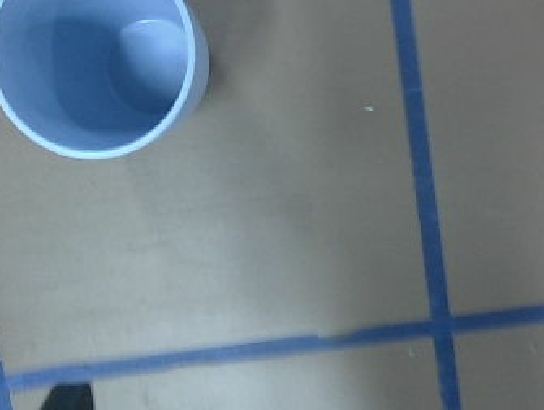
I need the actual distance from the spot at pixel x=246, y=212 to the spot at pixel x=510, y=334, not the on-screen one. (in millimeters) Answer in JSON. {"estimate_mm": 148}
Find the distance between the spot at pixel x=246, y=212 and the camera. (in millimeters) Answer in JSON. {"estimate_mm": 388}
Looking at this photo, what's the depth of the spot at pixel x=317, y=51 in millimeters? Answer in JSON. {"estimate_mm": 374}
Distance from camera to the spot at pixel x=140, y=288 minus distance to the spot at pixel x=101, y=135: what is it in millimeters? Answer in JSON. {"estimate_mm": 76}
